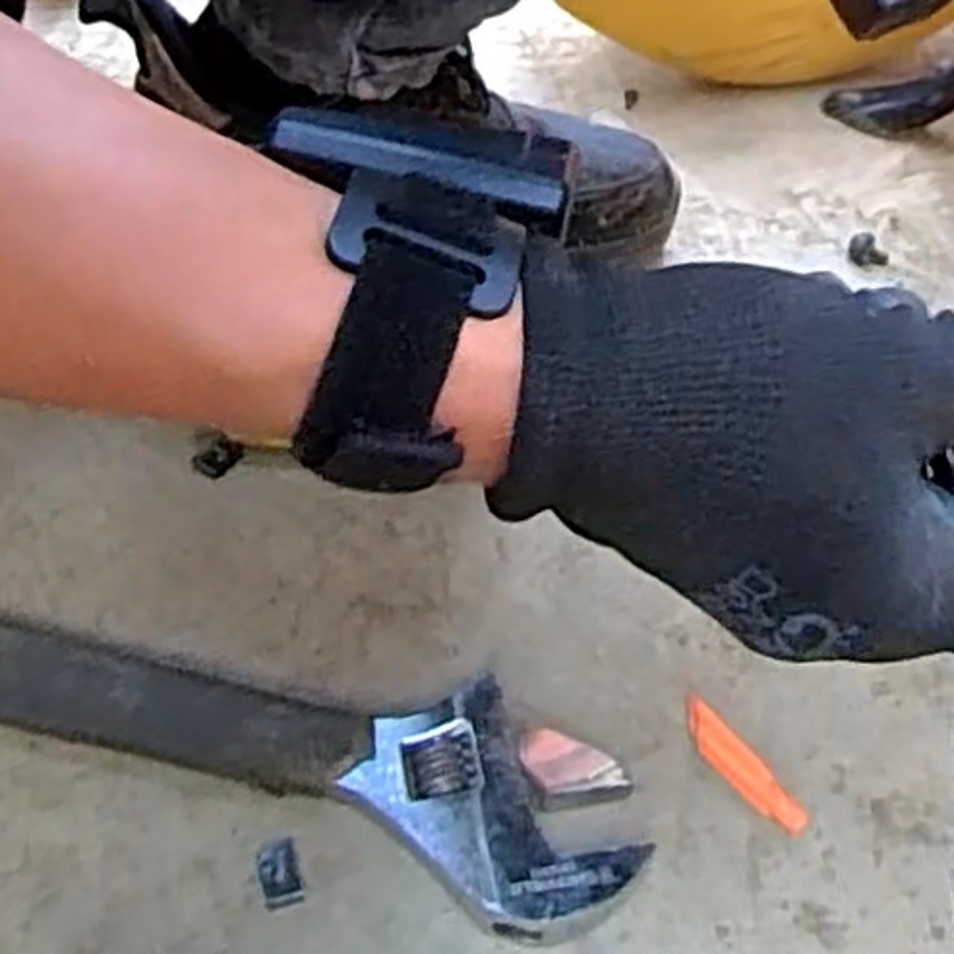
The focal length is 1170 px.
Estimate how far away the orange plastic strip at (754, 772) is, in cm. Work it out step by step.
Edges: (686, 710), (802, 831)
True size ≈ 5.3 cm
Size in the image = √((802 - 686)² + (831 - 710)²) = 168 px
Depth = focal length × true size / size in the image = 1170 × 5.3 / 168 = 36.9 cm
